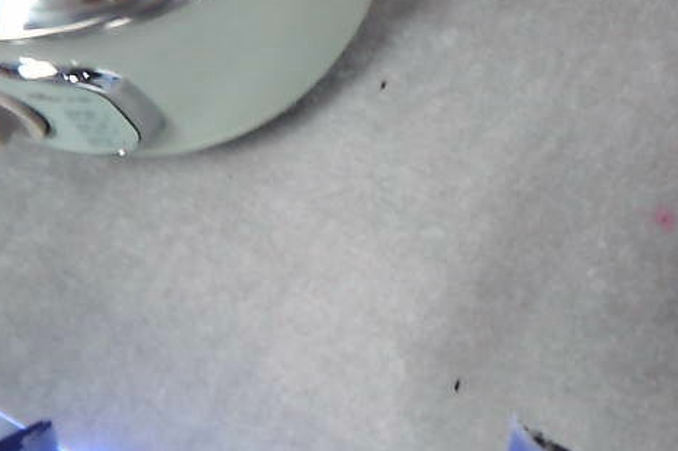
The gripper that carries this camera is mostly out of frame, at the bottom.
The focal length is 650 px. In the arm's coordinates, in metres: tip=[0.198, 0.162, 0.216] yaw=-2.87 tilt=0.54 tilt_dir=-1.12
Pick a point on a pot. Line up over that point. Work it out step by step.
Pot: at (241, 68)
Spot straight below the gripper: (333, 428)
Error right in the image ≈ -0.037 m
Error up in the image ≈ 0.151 m
Image right, in the arm's axes = (cos(yaw), sin(yaw)) = (cos(-2.87), sin(-2.87)) = (-0.963, -0.268)
Image up, in the arm's axes = (-sin(yaw), cos(yaw)) = (0.268, -0.963)
Move = error right × image right + error up × image up = -0.037 × (-0.963, -0.268) + 0.151 × (0.268, -0.963) = (0.076, -0.135) m
New position = tip + move = (0.198, 0.162) + (0.076, -0.135) = (0.274, 0.027) m
Distance to move = √(0.076² + (-0.135)²) = 0.155 m
Already lined up (within 0.02 m)? 0.155 ≥ 0.02, so no
